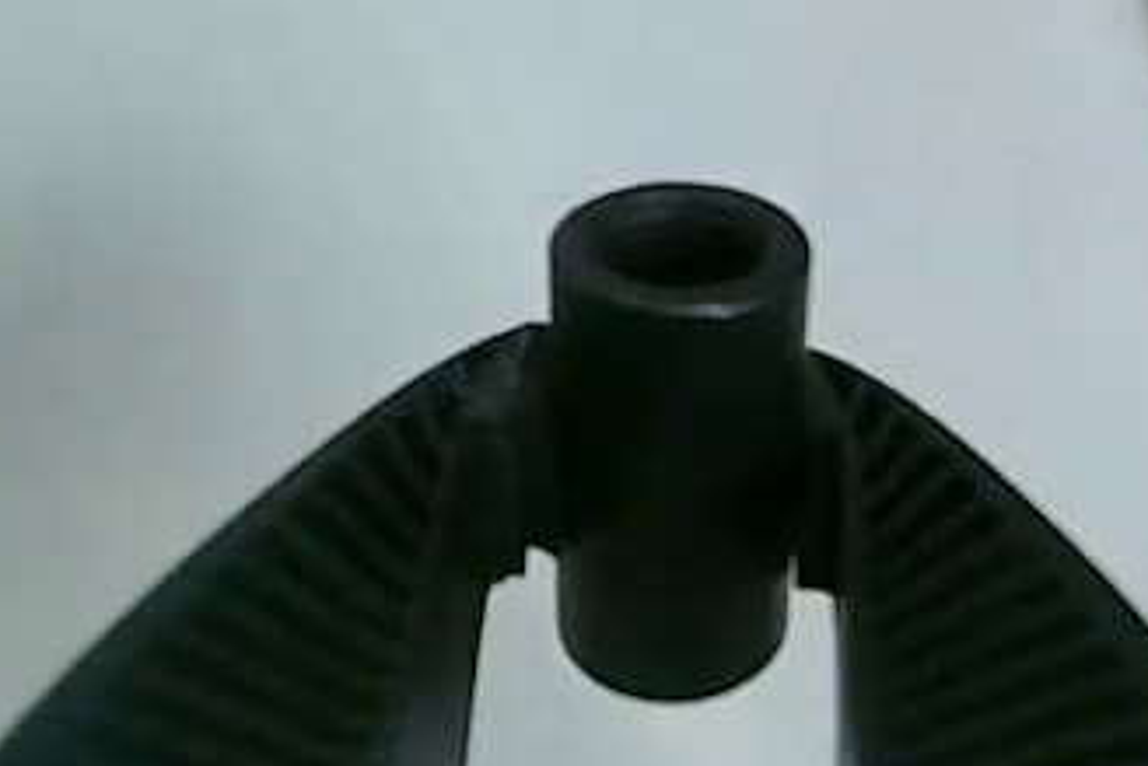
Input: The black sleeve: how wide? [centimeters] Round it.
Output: 2cm
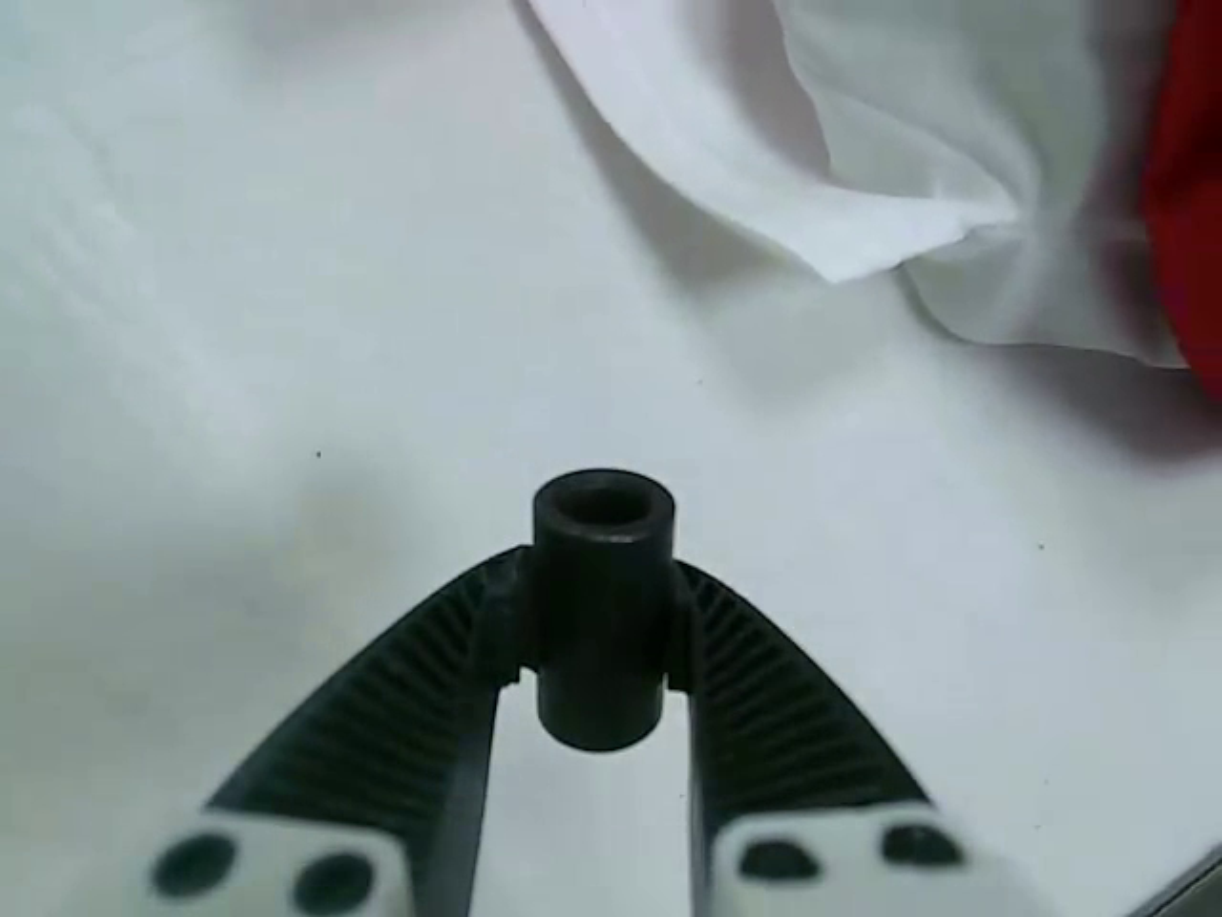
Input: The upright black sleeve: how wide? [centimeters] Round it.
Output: 2cm
